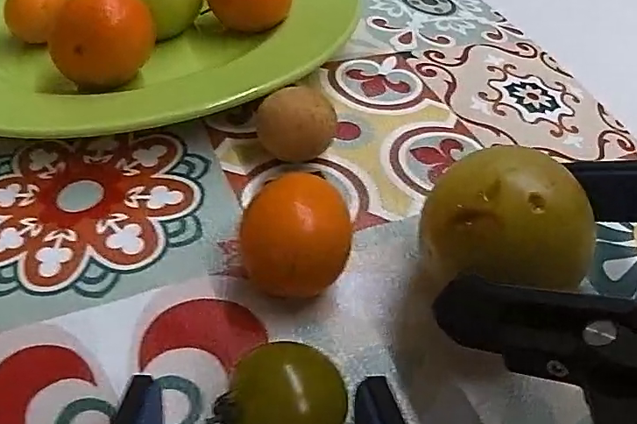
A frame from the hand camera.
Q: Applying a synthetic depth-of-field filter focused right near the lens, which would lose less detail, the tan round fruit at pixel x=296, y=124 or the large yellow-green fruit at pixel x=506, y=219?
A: The large yellow-green fruit
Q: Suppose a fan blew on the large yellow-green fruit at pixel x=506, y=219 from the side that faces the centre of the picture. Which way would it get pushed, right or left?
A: Right
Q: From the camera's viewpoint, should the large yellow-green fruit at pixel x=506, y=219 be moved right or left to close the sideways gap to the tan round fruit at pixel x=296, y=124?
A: Left
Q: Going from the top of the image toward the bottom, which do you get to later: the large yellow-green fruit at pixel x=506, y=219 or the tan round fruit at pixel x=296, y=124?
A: The large yellow-green fruit
